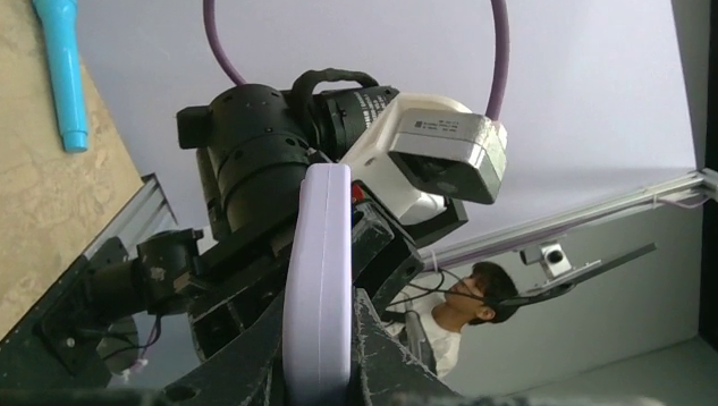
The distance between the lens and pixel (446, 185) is 0.22m.
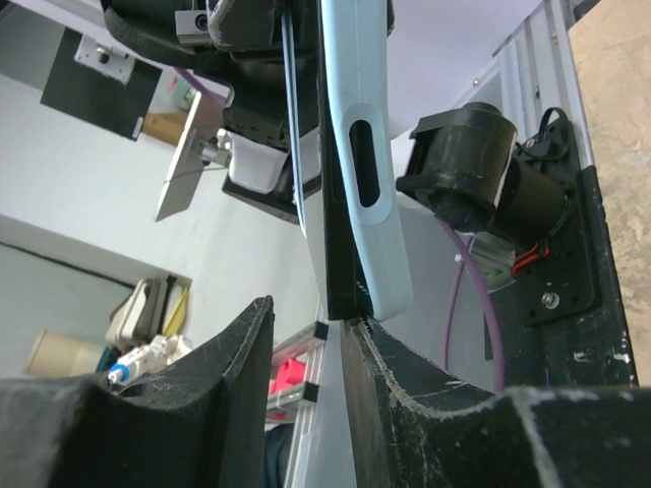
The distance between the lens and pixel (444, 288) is 0.51m.
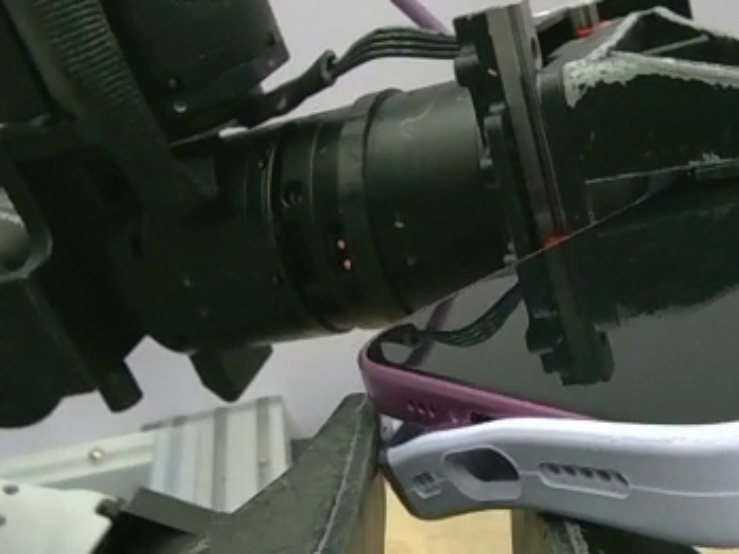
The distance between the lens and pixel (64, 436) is 0.66m.
